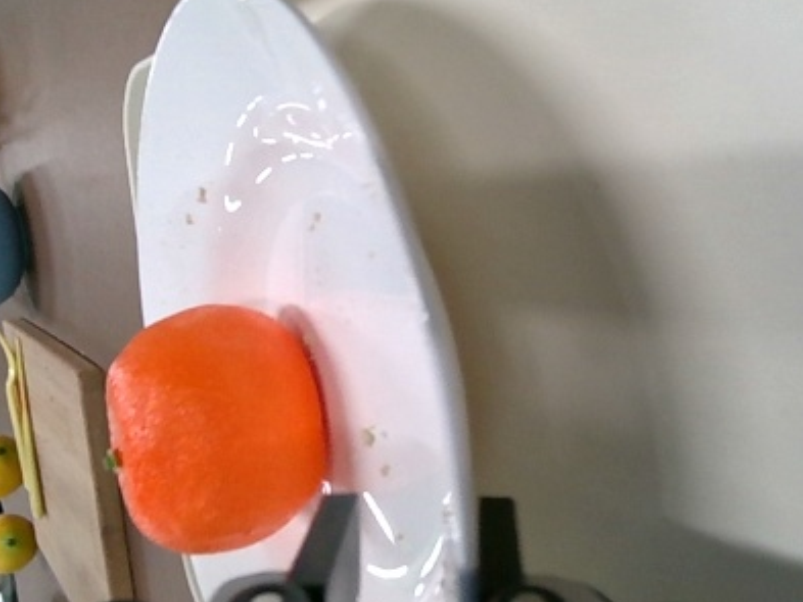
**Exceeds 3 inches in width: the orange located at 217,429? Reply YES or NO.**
NO

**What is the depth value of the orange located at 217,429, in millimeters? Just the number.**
207

